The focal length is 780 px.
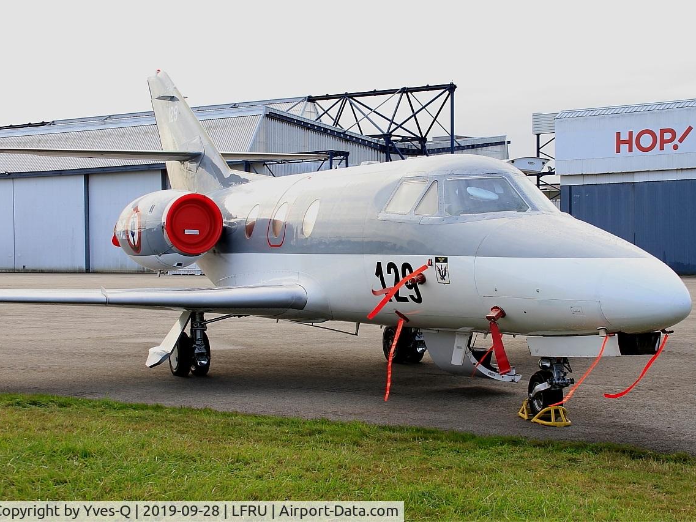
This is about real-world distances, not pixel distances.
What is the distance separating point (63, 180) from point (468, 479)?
150ft

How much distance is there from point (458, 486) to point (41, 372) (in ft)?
23.7

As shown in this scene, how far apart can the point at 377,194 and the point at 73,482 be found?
15.5 feet

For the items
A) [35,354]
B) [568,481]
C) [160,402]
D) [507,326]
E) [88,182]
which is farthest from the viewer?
[88,182]

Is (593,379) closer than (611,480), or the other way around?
(611,480)

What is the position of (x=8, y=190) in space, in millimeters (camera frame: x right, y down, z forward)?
(-21112, -4421, 48185)

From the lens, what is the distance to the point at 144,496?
4645 mm

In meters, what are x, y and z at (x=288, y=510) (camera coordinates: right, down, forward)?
(-0.34, 1.45, 4.50)

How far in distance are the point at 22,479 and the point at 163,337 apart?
10086mm

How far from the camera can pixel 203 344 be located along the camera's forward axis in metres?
10.4

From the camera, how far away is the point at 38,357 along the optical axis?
39.4ft

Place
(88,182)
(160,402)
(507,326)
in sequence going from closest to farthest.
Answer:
1. (507,326)
2. (160,402)
3. (88,182)

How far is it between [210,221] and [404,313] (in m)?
3.96

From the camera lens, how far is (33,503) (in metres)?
4.54

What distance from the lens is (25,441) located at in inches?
232

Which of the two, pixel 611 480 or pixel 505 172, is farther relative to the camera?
pixel 505 172

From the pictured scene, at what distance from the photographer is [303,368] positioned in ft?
36.2

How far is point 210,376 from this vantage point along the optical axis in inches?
409

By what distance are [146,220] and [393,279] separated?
4288mm

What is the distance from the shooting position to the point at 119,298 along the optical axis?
358 inches

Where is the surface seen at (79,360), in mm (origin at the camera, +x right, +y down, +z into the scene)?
(-4030, 1500, 11644)

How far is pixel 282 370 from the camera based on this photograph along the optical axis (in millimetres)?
10812

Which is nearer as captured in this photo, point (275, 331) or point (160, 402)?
point (160, 402)
